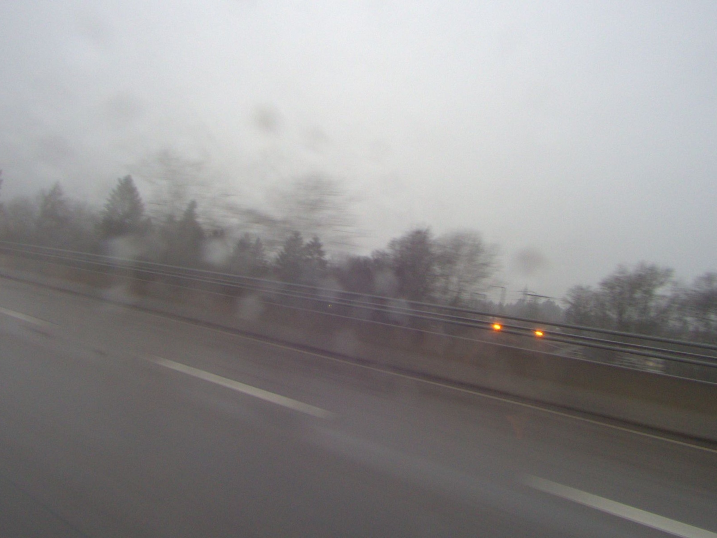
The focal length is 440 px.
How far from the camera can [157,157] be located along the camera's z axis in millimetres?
23709

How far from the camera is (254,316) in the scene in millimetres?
10810

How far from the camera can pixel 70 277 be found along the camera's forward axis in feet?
49.2

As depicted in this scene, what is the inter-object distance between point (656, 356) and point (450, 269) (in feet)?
139

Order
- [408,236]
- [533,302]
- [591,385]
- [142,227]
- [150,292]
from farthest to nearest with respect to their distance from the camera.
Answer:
1. [408,236]
2. [533,302]
3. [142,227]
4. [150,292]
5. [591,385]

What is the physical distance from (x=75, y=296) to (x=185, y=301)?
4.67m

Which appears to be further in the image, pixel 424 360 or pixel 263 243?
pixel 263 243

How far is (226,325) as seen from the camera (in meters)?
11.0

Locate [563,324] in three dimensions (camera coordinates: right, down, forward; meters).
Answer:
(3.55, 0.93, 7.78)

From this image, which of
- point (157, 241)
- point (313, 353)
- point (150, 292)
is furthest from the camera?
point (157, 241)

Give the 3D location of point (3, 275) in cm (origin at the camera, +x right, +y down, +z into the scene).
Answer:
(-1374, 25, 1659)

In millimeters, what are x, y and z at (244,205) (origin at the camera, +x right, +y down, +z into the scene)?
(-6510, -3495, 25068)

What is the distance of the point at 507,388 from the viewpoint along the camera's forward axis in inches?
305

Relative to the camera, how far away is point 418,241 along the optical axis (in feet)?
198

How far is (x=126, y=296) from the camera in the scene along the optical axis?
1329 centimetres

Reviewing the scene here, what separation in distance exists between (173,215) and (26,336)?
1695 centimetres

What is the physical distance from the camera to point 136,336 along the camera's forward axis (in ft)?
26.4

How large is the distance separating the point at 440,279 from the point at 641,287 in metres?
47.4

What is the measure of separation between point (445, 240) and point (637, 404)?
44.5 metres

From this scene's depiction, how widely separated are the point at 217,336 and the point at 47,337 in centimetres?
339

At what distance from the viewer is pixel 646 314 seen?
263ft

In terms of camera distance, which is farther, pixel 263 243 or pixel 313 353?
pixel 263 243
